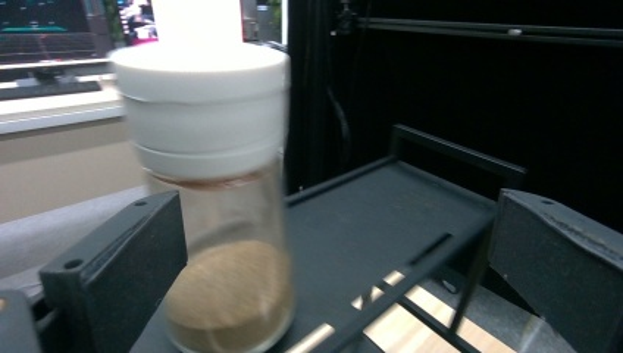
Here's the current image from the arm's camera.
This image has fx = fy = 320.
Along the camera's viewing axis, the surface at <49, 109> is 123.3 cm out.
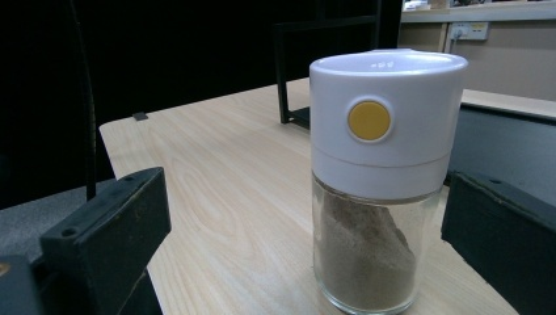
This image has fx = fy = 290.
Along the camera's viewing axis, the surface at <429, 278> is 17.9 cm out.
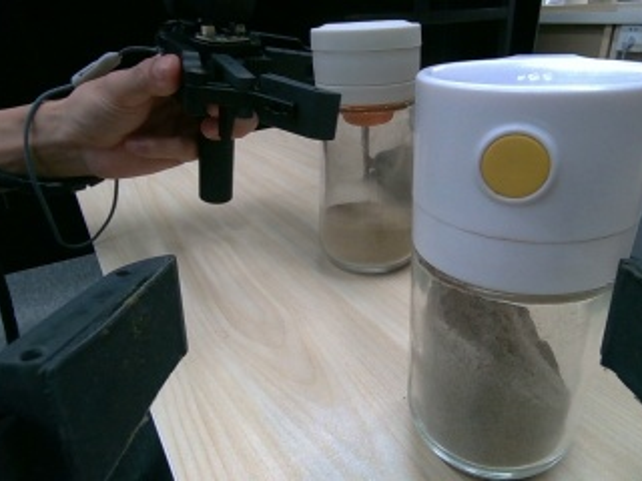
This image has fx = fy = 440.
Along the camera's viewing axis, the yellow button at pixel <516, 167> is 9.8 cm out.
